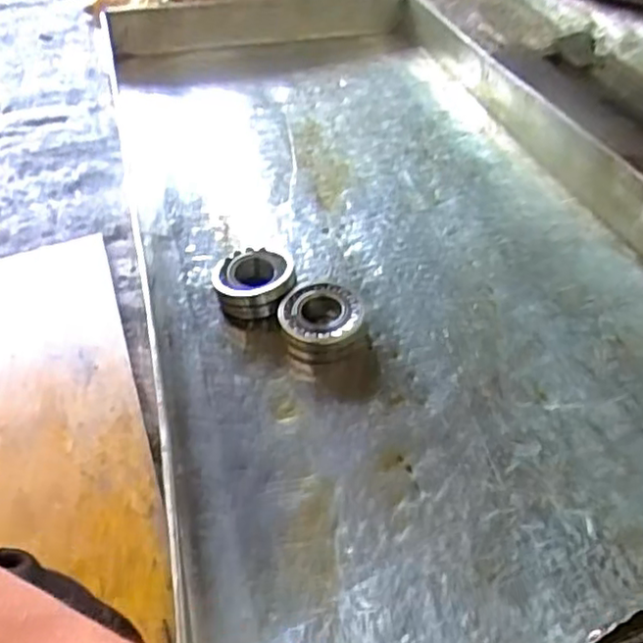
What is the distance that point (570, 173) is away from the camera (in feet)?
3.742

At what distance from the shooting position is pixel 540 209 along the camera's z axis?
1131 millimetres

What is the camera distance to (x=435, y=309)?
979mm

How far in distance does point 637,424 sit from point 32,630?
75.3 cm

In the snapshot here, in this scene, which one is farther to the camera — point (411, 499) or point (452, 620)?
point (411, 499)

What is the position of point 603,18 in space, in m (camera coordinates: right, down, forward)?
(0.868, -0.935, 2.087)

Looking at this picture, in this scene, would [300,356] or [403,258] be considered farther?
[403,258]

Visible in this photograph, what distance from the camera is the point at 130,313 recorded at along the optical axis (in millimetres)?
1214

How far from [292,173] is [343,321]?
1.488 feet

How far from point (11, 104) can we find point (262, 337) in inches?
53.05

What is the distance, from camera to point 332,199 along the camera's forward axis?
4.014 feet

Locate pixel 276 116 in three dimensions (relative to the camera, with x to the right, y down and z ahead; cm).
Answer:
(-9.0, -41.5, 136.9)

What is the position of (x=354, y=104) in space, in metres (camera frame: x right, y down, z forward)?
(0.070, -0.463, 1.445)

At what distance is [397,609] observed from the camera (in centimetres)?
66.5

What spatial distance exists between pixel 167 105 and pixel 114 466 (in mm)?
1031

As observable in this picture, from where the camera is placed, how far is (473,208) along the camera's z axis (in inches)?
46.11

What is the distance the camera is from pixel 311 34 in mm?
1694

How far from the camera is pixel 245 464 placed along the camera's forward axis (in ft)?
2.675

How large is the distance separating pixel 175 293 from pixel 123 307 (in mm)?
244

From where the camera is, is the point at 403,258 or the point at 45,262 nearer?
the point at 403,258

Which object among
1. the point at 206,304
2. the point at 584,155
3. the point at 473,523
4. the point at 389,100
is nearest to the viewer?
the point at 473,523

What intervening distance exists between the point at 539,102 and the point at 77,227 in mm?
967

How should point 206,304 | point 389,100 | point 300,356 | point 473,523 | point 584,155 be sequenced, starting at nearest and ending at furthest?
point 473,523
point 300,356
point 206,304
point 584,155
point 389,100
